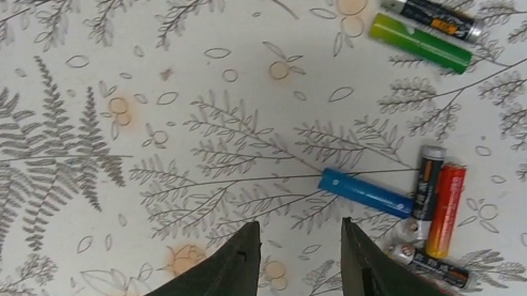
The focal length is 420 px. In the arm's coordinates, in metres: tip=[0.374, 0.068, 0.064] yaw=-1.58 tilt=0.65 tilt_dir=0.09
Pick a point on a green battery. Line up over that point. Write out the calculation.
Green battery: pixel (416, 42)
Where the gripper would land: (309, 193)
Gap right in the image ≈ 0.043 m
Gap up in the image ≈ 0.067 m
Image right, in the arm's axes = (cos(yaw), sin(yaw)) = (cos(-1.58), sin(-1.58)) = (-0.009, -1.000)
Image up, in the arm's axes = (-sin(yaw), cos(yaw)) = (1.000, -0.009)
Move = gap right × image right + gap up × image up = 0.043 × (-0.009, -1.000) + 0.067 × (1.000, -0.009) = (0.067, -0.044) m
Target = tip + move = (0.374, 0.068) + (0.067, -0.044) = (0.441, 0.024) m
Length of the move = √(0.067² + (-0.044)²) = 0.080 m
Lined up to begin with (within 0.02 m)? 0.080 ≥ 0.02, so no
